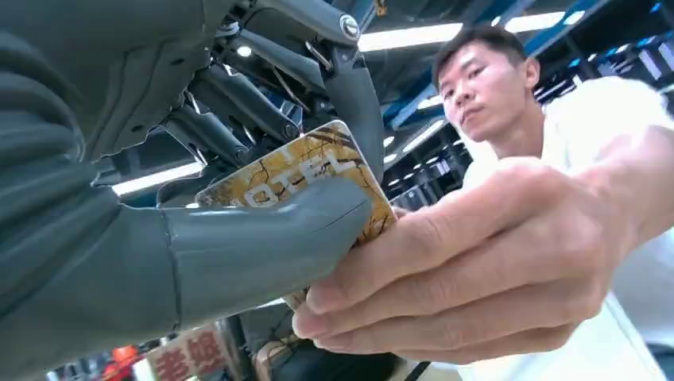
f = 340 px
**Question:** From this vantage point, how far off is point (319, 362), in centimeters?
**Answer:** 62.8 cm

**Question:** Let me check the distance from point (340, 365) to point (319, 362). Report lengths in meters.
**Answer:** 0.039 m

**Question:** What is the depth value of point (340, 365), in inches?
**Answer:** 24.9 in

